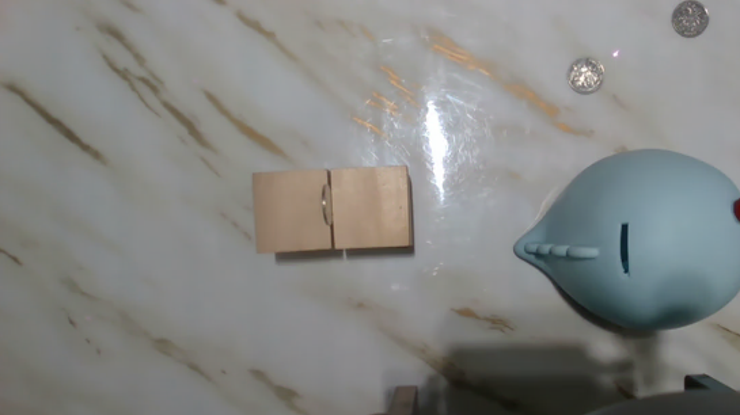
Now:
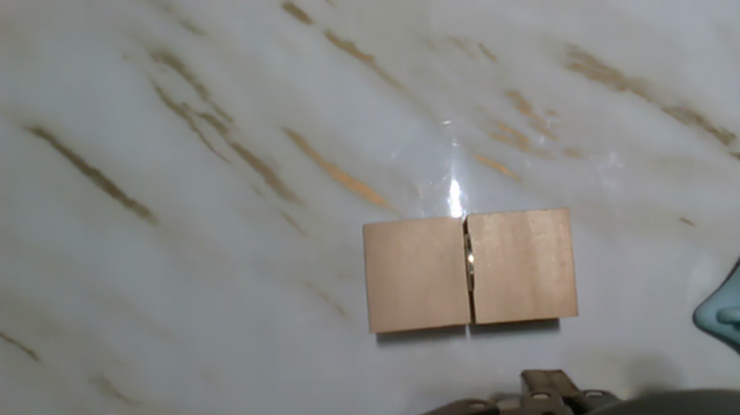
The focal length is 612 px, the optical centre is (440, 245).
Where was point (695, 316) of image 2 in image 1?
[514, 248]
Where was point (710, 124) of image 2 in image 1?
[539, 98]
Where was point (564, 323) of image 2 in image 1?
[417, 250]
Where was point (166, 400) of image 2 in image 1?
[117, 297]
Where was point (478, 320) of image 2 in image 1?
[336, 247]
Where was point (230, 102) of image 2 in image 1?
[160, 68]
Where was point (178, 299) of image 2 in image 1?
[124, 222]
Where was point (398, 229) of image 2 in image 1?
[279, 178]
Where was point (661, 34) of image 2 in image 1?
[506, 23]
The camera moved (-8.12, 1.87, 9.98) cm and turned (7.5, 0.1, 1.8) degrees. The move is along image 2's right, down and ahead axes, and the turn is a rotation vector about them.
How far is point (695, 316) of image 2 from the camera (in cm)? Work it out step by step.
Same point in image 1: (514, 248)
Lens distortion: small
Corrected for the turn = (514, 248) rotated by (-7.5, -0.1, -1.8) degrees = (515, 326)
Parallax in x = 515 − 695 = -180 px
Pixels from centre = 515 − 440 = 75 px
Depth = (focal length × move right − pixels from centre × move ahead) ÷ parallax = (612 × (-8.12) − 75 × 9.98) ÷ (-180) = (-4969.44 − 748.5) ÷ (-180) = -5717.94 ÷ (-180) = 31.8 cm
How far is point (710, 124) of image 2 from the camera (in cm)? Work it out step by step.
Same point in image 1: (539, 98)
Lens distortion: small
Corrected for the turn = (539, 98) rotated by (-7.5, -0.1, -1.8) degrees = (532, 178)
Parallax in x = 532 − 710 = -178 px
Pixels from centre = 532 − 440 = 92 px
Depth = (focal length × move right − pixels from centre × move ahead) ÷ parallax = (612 × (-8.12) − 92 × 9.98) ÷ (-178) = (-4969.44 − 918.16) ÷ (-178) = -5887.6 ÷ (-178) = 33.1 cm
